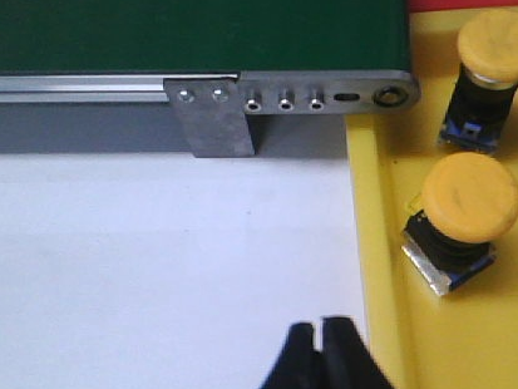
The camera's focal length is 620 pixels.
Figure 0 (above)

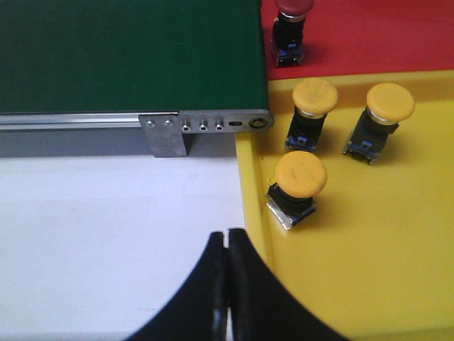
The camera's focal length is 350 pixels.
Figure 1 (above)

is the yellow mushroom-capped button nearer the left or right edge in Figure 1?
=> right
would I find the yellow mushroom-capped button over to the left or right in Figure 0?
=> right
